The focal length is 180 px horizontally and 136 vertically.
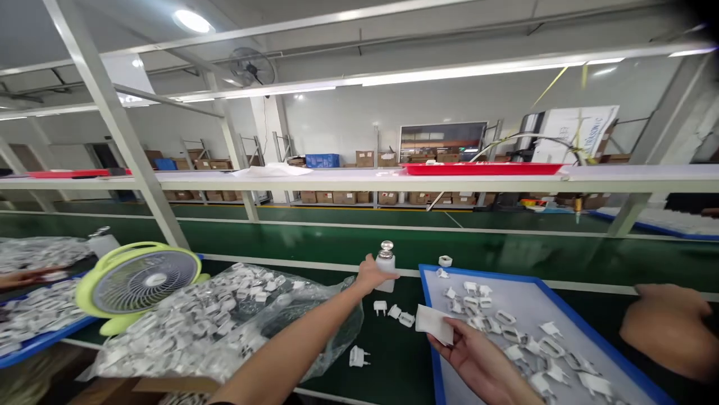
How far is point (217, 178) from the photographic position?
0.65m

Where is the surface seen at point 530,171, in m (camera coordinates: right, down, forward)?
(0.481, -0.109, 0.486)

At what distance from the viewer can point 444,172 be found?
542 millimetres

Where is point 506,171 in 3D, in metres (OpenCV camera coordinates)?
(0.430, -0.113, 0.503)

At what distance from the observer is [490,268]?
1817mm

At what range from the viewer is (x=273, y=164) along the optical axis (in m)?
0.66

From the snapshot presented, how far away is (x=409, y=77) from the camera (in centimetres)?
104.2

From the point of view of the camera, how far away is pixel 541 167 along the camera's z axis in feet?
1.57

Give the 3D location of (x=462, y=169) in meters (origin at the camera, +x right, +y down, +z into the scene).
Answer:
(0.320, -0.127, 0.531)

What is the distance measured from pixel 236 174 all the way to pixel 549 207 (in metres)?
2.21

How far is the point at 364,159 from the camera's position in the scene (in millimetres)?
3192

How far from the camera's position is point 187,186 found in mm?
675

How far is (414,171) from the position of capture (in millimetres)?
551
